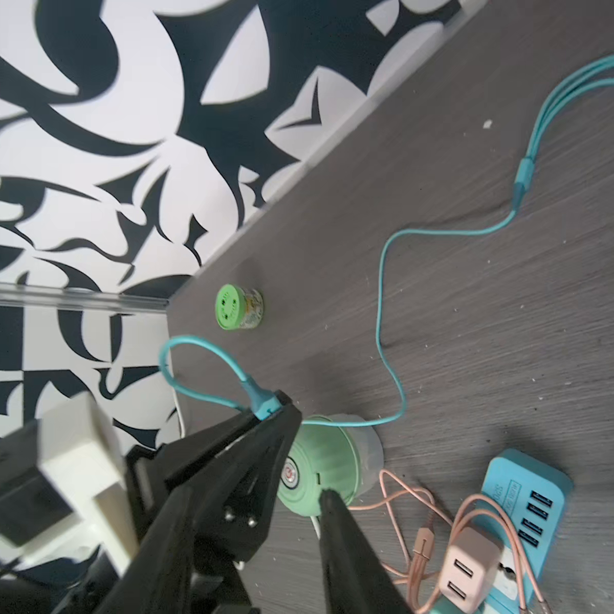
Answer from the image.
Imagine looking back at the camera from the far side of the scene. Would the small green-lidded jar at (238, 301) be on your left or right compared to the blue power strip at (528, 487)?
Right

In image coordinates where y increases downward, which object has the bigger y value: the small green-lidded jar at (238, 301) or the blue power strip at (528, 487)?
The blue power strip

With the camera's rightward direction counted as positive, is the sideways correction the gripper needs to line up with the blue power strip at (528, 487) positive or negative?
Positive

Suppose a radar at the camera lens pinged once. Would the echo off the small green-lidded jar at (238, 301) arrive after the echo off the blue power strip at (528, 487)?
Yes

